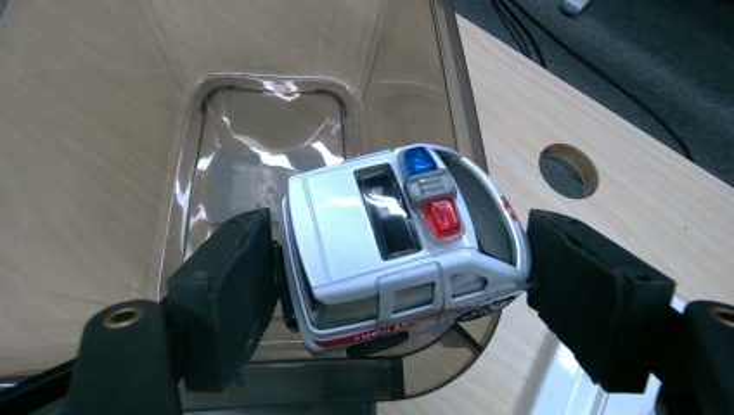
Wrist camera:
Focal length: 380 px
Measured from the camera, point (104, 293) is 21.0 cm away.
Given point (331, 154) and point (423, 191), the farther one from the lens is point (331, 154).
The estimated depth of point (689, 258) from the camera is 27.6 cm.
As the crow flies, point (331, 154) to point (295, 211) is 19.0 cm.
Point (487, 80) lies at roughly 31.9 cm from the camera.
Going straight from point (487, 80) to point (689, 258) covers 20.4 cm.
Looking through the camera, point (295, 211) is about 8.0 cm away.
